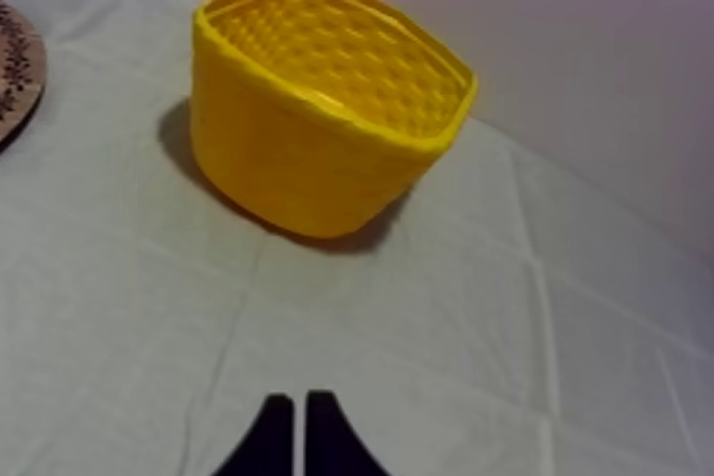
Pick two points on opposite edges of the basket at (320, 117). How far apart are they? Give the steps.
Actual size ~ 17.9 cm
Edges: (189, 119), (466, 119)
Size in the image = 466 - 189 = 277 px
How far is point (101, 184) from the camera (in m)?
0.347
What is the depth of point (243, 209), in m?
0.379
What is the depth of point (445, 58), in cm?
43.6
